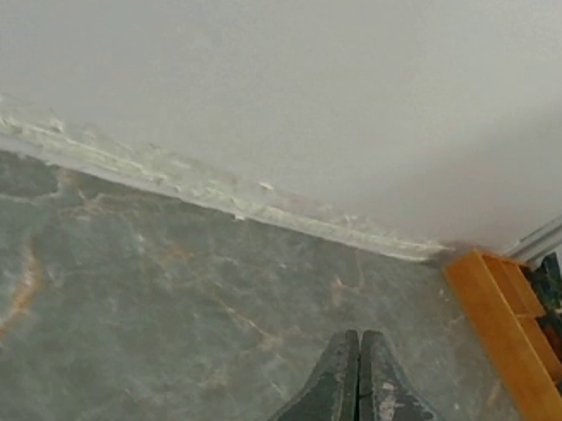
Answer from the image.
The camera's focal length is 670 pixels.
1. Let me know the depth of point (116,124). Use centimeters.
35.6 cm from the camera.
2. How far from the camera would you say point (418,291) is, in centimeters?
Depth: 65.6 cm.
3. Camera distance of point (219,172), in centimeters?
That's 42.1 cm.
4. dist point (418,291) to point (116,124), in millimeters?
It comes to 392 mm.
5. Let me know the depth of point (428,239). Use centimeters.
Maybe 71.3 cm.
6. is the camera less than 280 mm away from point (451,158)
No
